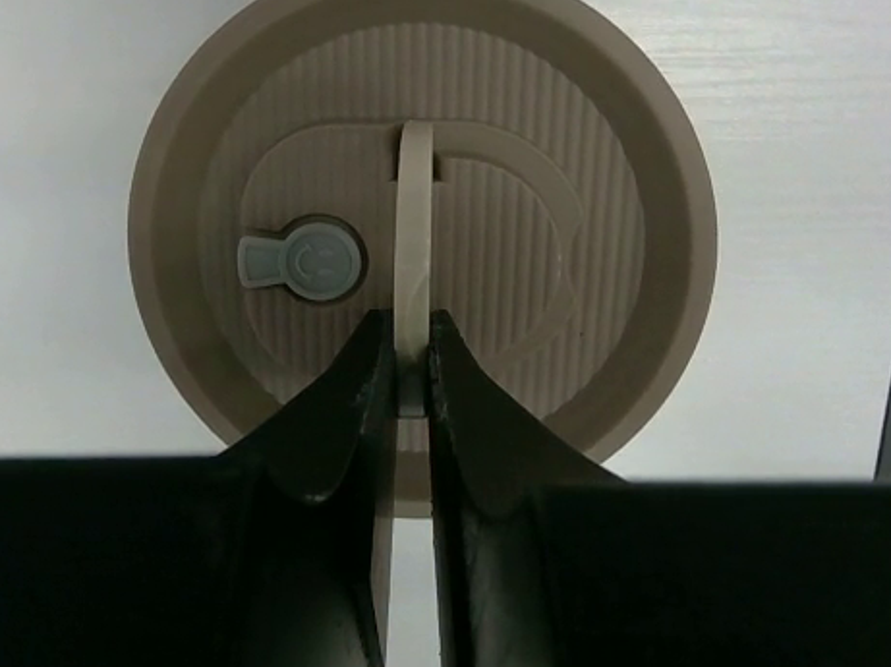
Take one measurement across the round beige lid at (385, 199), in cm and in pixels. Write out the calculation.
Real size ≈ 11.0 cm
Edges: (135, 187), (714, 217)
Size in pixels = √((714 - 135)² + (217 - 187)²) = 580 px
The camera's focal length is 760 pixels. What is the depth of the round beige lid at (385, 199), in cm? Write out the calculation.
Distance from the camera = focal length × real size / size in pixels = 760 × 11.0 / 580 = 14.4 cm
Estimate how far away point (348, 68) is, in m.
0.144
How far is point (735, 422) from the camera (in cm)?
21.7
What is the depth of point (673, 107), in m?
0.136
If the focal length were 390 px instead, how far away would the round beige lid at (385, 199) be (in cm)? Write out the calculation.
Distance from the camera = focal length × real size / size in pixels = 390 × 11.0 / 580 = 7.4 cm
